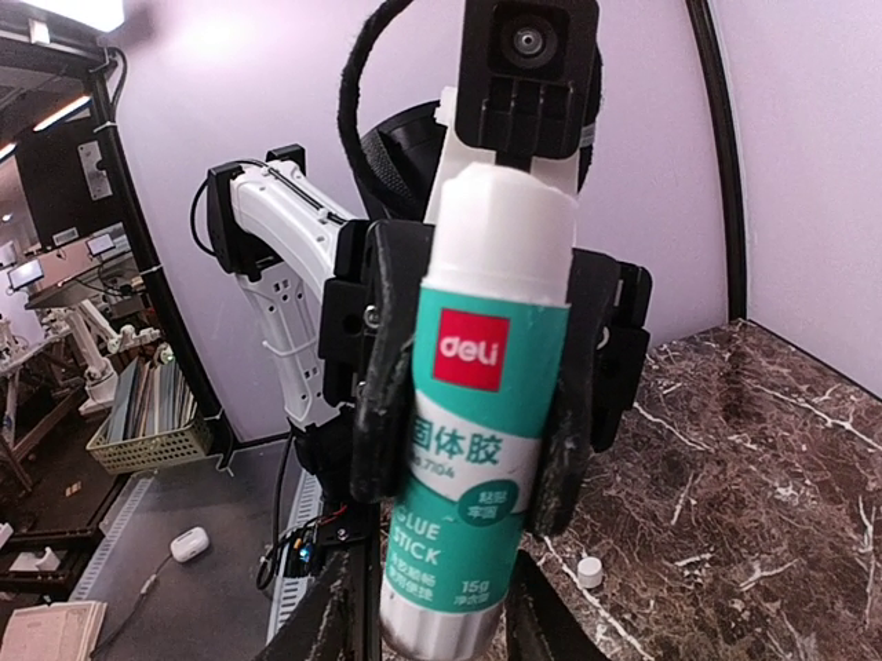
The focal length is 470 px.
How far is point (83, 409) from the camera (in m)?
1.107
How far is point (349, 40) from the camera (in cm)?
60.2
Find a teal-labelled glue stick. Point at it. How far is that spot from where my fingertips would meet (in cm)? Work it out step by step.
Where the fingertips would meet: at (429, 571), depth: about 9.4 cm
Teal-labelled glue stick: at (491, 317), depth: about 6.2 cm
Ahead = object depth - fingertip depth = 6.2 - 9.4 = -3.2 cm
Right of the fingertips: about 0.8 cm
Down from the fingertips: about -5.4 cm
Distance = sqrt(ahead^2 + right^2 + down^2) = sqrt((-3.2)^2 + 0.8^2 + (-5.4)^2) = 6.3 cm
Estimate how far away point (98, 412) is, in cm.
111.3
